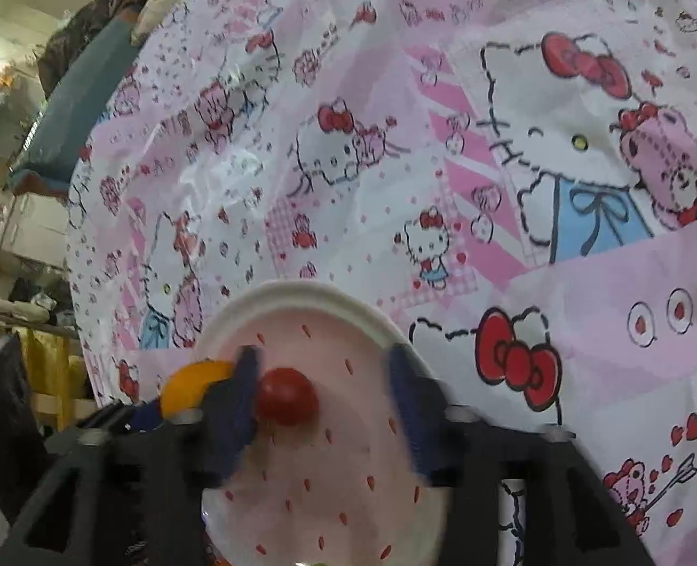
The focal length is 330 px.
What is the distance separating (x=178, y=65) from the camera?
34.0 cm

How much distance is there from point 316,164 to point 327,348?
10.9cm

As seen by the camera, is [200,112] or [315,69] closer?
[315,69]

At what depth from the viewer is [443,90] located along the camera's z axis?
0.548ft

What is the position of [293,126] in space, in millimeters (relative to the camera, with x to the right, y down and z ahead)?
(-37, -108, 207)

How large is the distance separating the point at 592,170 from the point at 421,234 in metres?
0.091

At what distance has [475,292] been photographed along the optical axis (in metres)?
0.138

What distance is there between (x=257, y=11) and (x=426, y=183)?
12.02 inches

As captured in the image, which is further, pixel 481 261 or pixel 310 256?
pixel 310 256

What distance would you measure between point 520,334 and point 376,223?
9.4 centimetres

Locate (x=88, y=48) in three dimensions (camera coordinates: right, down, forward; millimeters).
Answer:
(-493, -453, 356)

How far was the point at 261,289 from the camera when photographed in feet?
0.606

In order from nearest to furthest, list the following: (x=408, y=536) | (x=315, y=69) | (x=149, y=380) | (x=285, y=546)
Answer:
(x=408, y=536) → (x=285, y=546) → (x=315, y=69) → (x=149, y=380)

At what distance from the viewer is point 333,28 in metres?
0.209

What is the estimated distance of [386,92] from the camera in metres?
0.185

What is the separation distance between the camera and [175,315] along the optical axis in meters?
0.250

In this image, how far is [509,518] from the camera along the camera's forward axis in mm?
103

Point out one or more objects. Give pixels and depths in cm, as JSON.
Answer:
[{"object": "tomato", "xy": [287, 396], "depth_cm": 16.6}]
